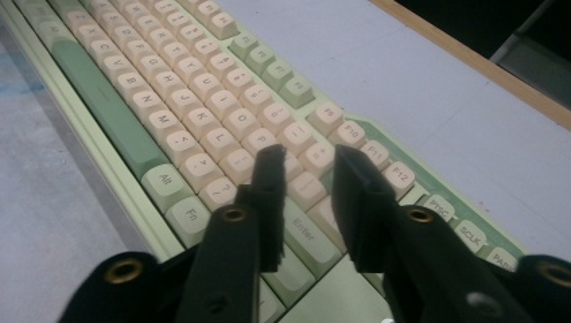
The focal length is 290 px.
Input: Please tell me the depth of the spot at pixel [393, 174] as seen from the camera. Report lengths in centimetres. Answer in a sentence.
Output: The range from the camera to the spot at pixel [393, 174] is 16.3 centimeters.
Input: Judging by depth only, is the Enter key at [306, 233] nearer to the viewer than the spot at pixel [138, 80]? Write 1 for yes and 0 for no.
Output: 1
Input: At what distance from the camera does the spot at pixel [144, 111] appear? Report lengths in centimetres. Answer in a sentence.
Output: The distance between the lens and the spot at pixel [144, 111] is 16.6 centimeters.
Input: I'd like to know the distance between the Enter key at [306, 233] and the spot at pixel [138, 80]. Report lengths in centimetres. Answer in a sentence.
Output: The Euclidean distance from the Enter key at [306, 233] to the spot at pixel [138, 80] measures 13.6 centimeters.
